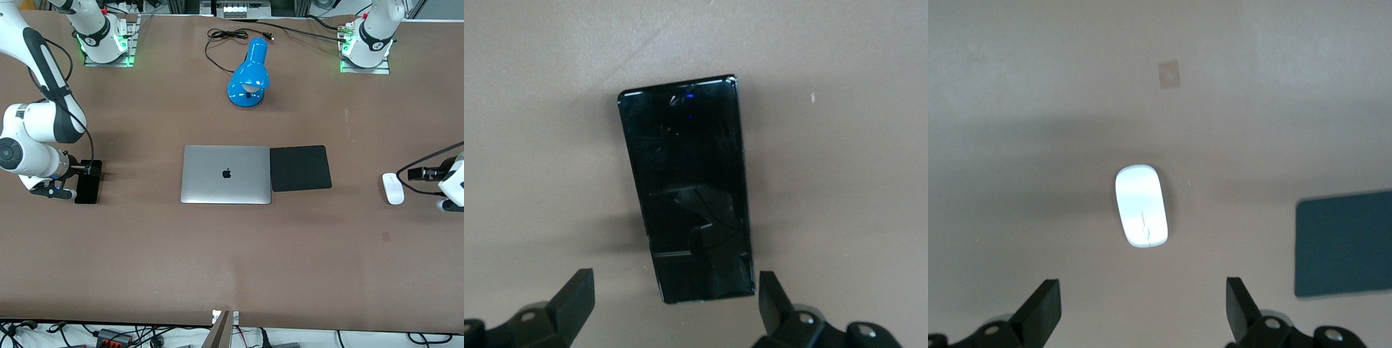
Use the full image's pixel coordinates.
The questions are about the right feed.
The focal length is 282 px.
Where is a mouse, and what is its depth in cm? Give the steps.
Position in the image: (1141, 206)
Edge pixels: (1134, 164), (1147, 247)
Size in pixels = sqrt((1147 - 1134)**2 + (247 - 164)**2) = 84 px
Actual size ~ 11.5 cm
Depth = focal length * actual size / size in pixels = 282 * 11.5 / 84 = 38.6 cm
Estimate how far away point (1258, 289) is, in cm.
41.8
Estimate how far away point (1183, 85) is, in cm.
33.2
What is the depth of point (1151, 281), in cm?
41.5
